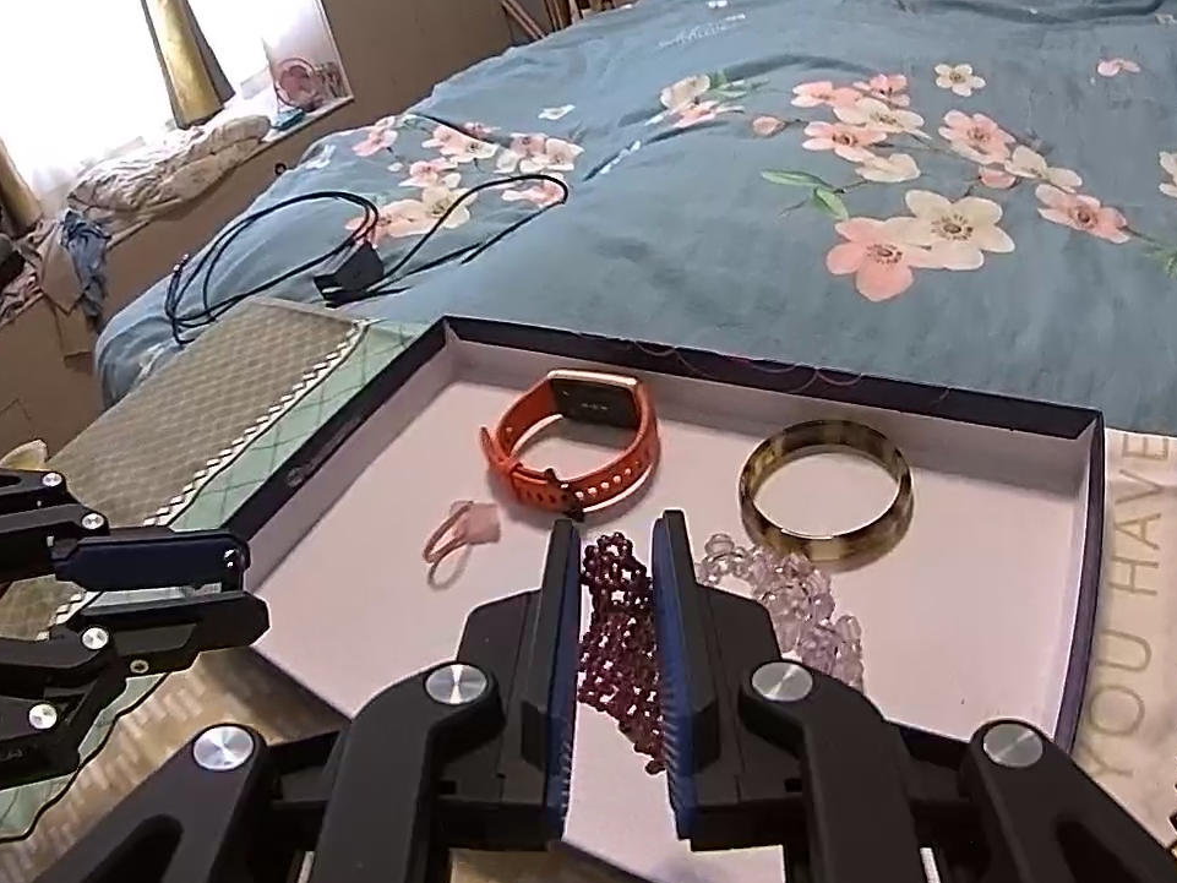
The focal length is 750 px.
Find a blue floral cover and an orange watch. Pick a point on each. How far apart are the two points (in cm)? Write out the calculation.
Blue floral cover: at (1037, 147), depth ≈ 63.1 cm
Orange watch: at (568, 396), depth ≈ 31.5 cm
Gap across the image ≈ 48.9 cm
Depth gap = 63.1 - 31.5 = 31.6 cm
Distance = √(gap across the image² + depth gap²) = √(48.9² + 31.6²) = 58.2 cm
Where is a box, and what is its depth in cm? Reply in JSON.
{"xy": [976, 617], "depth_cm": 20.4}
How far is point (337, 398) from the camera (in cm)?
38.6
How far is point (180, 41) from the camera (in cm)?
205.2
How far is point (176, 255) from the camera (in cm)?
192.5
